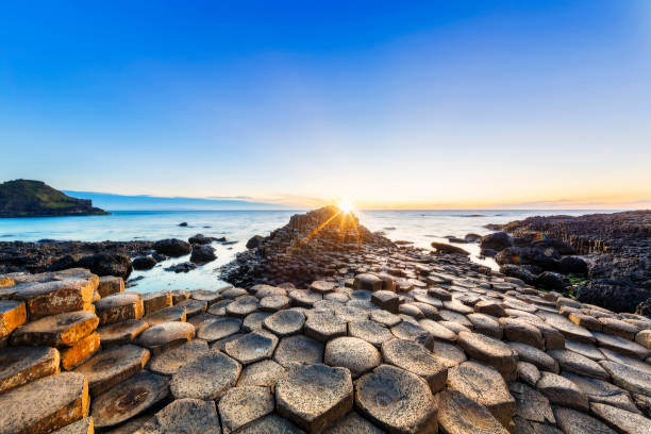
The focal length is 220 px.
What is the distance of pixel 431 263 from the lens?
30.0 ft

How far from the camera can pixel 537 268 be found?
887cm

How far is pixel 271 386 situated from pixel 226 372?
0.50m

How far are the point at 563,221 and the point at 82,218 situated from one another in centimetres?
8592

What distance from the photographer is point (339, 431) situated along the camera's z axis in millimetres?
1577

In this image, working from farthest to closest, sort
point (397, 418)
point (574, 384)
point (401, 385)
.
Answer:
point (574, 384), point (401, 385), point (397, 418)

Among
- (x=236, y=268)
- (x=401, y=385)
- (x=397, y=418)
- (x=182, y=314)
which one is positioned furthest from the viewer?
(x=236, y=268)

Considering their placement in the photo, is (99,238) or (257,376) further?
(99,238)

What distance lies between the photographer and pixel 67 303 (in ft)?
7.30

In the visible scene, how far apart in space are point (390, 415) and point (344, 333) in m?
1.10

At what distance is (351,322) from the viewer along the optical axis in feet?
9.61

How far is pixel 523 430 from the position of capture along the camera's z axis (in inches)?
76.3

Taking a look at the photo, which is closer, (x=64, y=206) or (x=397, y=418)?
(x=397, y=418)

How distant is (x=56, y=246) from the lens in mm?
14734

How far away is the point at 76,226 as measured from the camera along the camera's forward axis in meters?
33.1

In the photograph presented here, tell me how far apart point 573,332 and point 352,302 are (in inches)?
123

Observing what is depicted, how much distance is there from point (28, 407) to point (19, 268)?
13.7 m

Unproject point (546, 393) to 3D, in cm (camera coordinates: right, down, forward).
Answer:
(221, 176, 224)

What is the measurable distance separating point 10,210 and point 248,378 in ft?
283

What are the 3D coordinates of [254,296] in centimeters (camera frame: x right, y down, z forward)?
(-126, 141, 398)

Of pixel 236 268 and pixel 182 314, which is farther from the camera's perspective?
pixel 236 268

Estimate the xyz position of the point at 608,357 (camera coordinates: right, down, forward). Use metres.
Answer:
(3.55, 1.77, 2.81)

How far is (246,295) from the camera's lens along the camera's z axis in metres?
4.10
